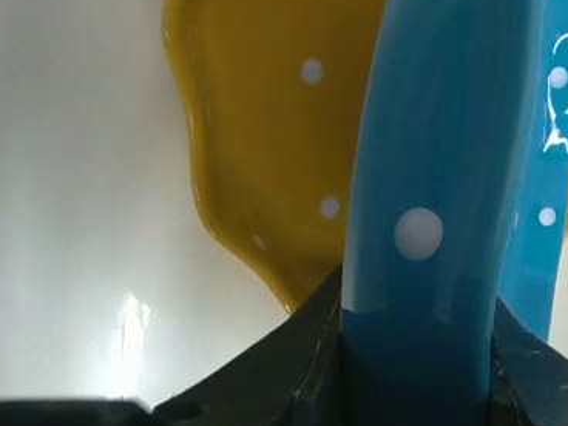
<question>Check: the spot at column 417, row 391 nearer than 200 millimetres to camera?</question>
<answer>yes</answer>
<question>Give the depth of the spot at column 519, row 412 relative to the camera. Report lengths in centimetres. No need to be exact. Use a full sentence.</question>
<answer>From the viewpoint of this photo, the spot at column 519, row 412 is 7 centimetres away.</answer>
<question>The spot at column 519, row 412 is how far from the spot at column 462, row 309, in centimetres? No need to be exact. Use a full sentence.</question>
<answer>distance from the spot at column 462, row 309 to the spot at column 519, row 412 is roughly 2 centimetres</answer>
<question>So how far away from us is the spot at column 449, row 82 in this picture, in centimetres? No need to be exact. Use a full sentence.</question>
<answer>Measured from the camera, the spot at column 449, row 82 is 9 centimetres away.</answer>
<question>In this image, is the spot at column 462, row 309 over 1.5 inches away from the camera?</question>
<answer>yes</answer>
